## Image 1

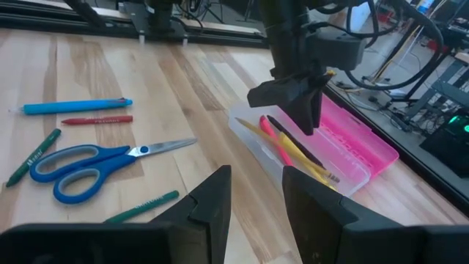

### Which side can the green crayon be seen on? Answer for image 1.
Left

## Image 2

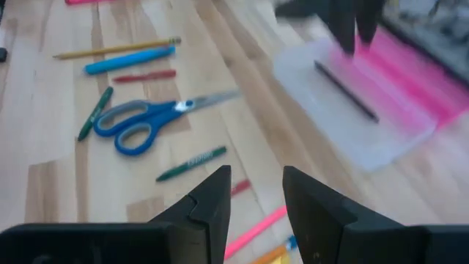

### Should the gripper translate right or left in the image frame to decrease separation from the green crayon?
Left

